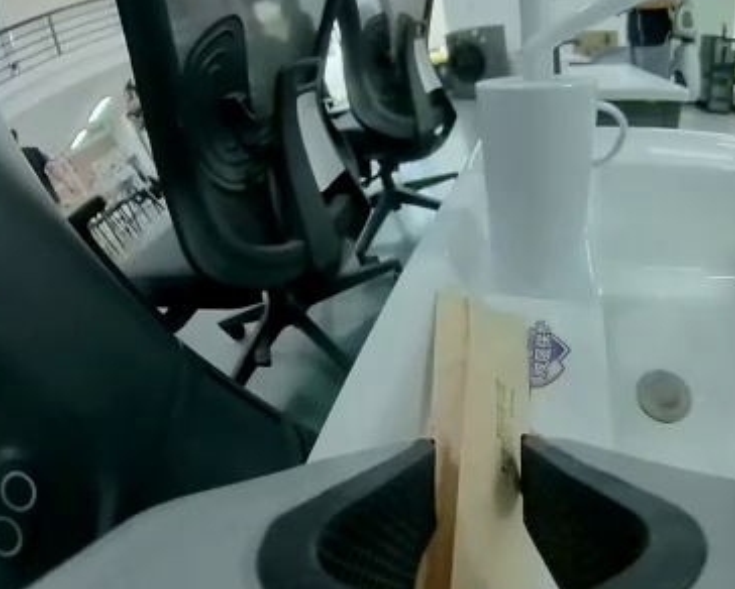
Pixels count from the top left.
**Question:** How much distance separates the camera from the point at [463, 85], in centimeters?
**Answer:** Close to 323.3cm.

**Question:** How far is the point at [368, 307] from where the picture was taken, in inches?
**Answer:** Around 40.4in.

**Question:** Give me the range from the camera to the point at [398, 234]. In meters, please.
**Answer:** About 1.258m.

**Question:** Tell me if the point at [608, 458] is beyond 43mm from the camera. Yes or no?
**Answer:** yes

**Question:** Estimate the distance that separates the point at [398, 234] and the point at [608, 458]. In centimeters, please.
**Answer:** They're about 122.9cm apart.

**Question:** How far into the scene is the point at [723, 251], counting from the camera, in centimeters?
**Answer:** Maybe 20.5cm.

